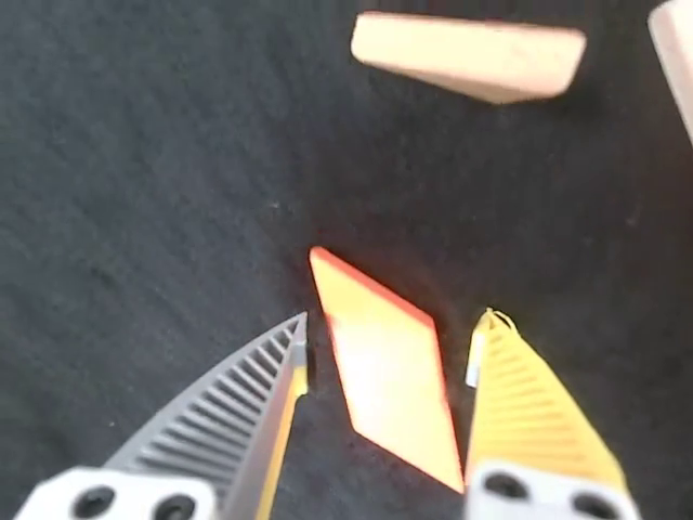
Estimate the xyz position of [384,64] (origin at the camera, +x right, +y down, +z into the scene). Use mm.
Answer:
(10, -39, 101)

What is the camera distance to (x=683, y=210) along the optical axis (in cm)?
10.9

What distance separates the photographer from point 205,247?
0.402ft

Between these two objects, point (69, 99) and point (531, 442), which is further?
point (69, 99)

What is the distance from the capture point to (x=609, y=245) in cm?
11.3

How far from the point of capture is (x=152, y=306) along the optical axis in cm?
12.9

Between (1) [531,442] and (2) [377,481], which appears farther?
(2) [377,481]

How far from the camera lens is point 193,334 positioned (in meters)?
0.130

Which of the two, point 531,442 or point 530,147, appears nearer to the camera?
point 531,442

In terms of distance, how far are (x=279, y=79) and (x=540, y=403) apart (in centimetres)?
8.5

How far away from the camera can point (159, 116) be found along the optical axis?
0.372ft

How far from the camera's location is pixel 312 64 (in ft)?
0.351

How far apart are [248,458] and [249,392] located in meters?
0.017

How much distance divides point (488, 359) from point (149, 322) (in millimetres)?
85

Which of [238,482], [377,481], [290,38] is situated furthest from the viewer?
[377,481]

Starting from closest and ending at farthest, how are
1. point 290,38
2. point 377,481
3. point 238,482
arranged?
point 238,482, point 290,38, point 377,481

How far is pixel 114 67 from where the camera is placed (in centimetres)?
11.1

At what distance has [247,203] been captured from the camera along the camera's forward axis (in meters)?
0.118

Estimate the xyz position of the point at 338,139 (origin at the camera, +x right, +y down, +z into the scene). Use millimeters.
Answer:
(1, -26, 111)

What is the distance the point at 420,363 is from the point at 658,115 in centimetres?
7.5

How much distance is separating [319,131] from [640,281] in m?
0.082

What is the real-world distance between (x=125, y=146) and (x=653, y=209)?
121 millimetres

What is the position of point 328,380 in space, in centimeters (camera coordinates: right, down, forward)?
(-0.2, 3.4, 13.1)
